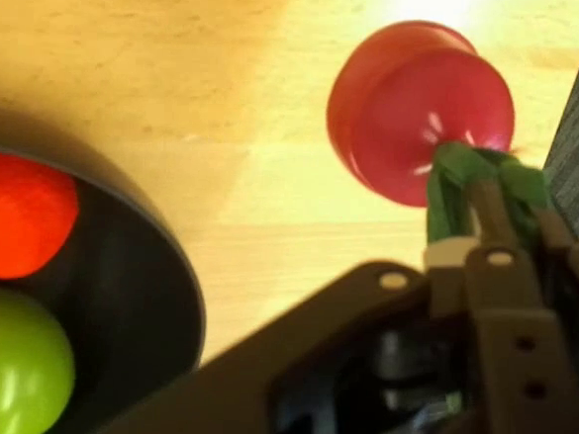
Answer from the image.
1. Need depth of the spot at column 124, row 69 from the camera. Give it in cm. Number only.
28.6
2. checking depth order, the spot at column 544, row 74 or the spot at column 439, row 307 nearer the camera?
spot at column 439, row 307
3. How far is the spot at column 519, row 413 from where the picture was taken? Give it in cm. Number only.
8.0
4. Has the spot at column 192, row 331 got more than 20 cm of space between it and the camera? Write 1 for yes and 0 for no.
1
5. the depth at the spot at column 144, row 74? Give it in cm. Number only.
28.9
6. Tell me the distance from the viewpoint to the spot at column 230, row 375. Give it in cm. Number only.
9.9
